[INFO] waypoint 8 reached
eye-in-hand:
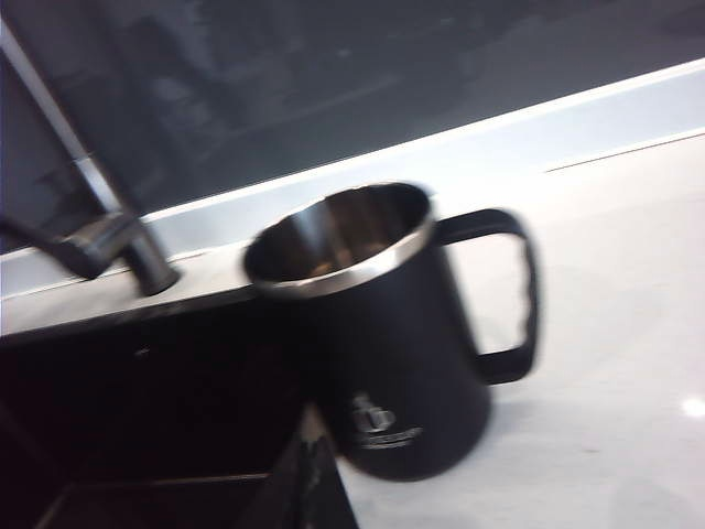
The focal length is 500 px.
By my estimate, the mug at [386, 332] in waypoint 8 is eighteen centimetres from the camera.
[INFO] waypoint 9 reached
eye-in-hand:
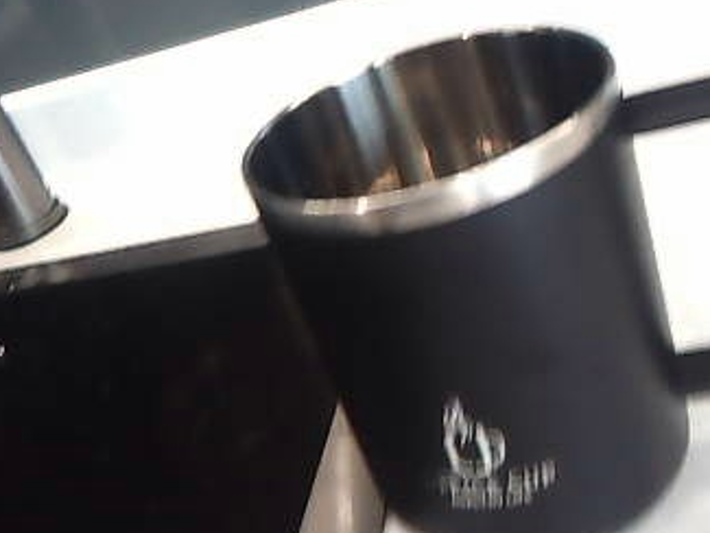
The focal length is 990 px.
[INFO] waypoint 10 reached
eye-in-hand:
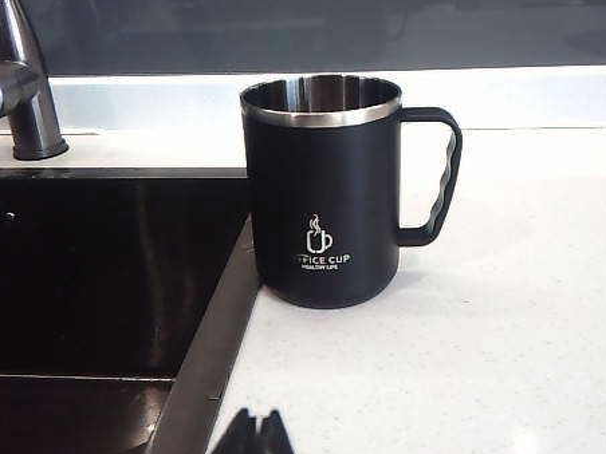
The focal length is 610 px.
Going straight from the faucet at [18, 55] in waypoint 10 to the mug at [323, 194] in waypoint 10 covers thirty-eight centimetres.
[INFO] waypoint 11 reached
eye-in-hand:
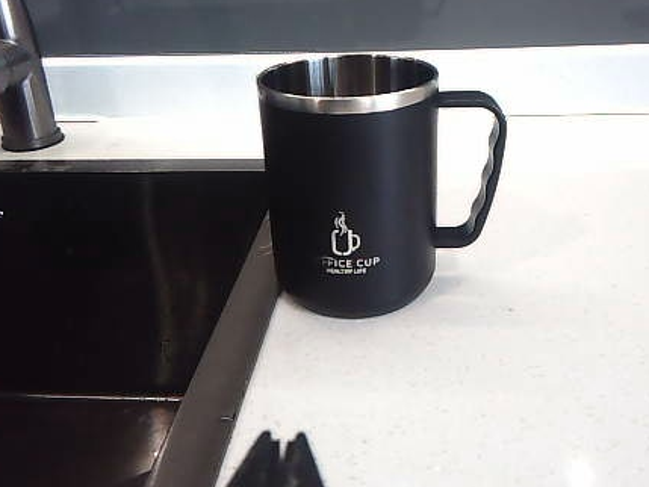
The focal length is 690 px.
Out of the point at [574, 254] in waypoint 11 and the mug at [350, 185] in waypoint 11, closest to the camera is the mug at [350, 185] in waypoint 11.
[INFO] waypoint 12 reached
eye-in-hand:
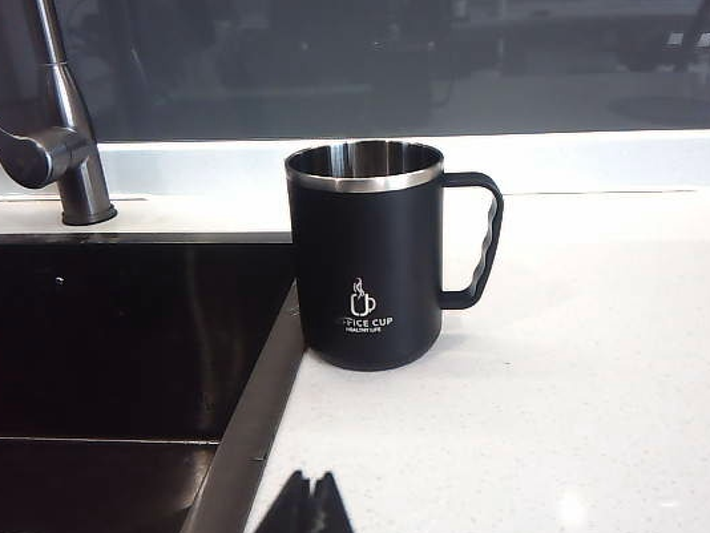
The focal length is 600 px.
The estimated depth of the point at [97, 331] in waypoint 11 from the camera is fifty-seven centimetres.
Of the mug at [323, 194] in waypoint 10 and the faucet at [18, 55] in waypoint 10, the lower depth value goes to the mug.
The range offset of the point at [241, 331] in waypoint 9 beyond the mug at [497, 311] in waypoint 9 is twenty-four centimetres.
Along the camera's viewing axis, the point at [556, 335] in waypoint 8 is twenty-seven centimetres out.
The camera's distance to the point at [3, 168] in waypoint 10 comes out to fifty-four centimetres.
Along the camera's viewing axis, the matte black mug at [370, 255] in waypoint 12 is thirty centimetres out.
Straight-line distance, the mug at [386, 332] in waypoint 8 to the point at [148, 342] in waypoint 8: thirty-five centimetres.
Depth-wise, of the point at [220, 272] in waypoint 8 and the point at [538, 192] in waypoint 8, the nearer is the point at [538, 192] in waypoint 8.
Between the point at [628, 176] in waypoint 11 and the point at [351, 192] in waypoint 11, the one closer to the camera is the point at [351, 192] in waypoint 11.
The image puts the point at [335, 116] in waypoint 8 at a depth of forty-eight centimetres.
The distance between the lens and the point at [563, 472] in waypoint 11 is twenty-four centimetres.
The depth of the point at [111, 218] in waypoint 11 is fifty-two centimetres.
